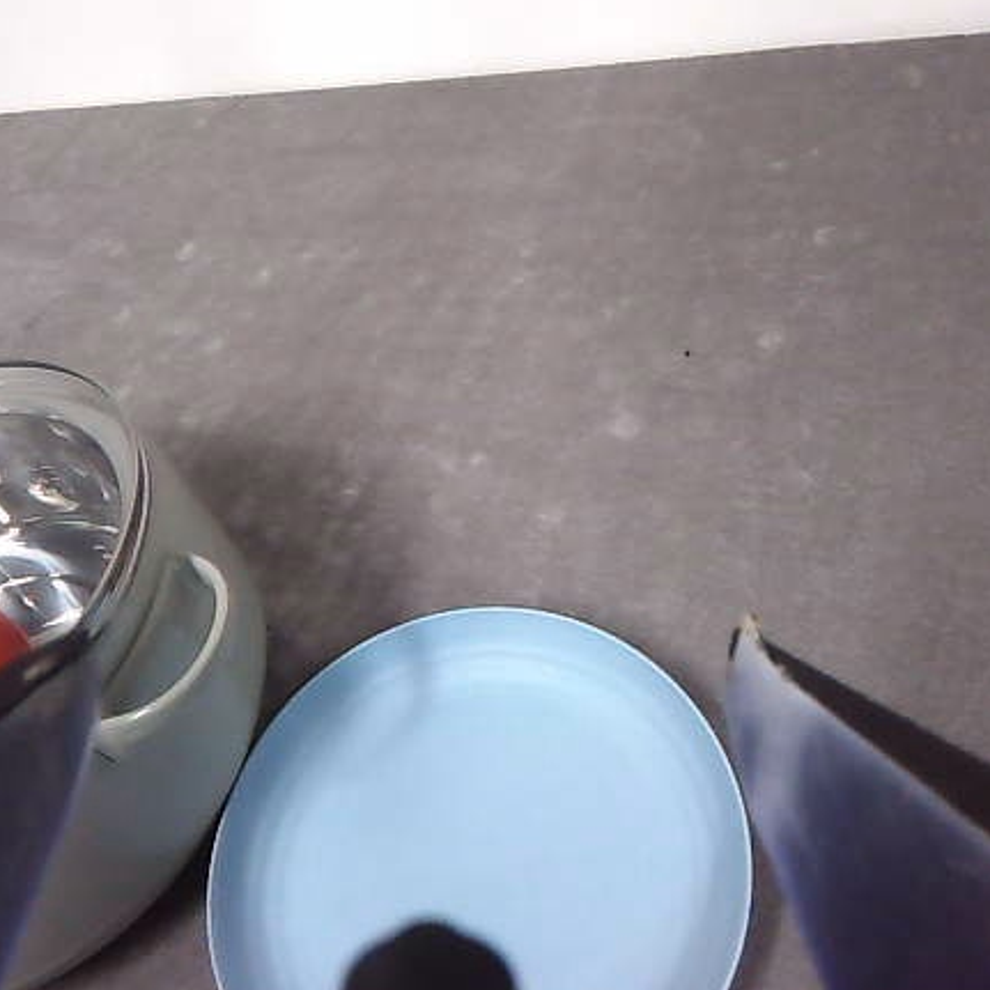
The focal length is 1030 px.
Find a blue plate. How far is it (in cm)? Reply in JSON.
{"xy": [495, 775], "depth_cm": 41.4}
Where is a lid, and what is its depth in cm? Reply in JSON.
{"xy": [14, 472], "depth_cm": 47.7}
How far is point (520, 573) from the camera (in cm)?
47.7
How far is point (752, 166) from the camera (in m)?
0.619
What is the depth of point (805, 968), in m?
0.343
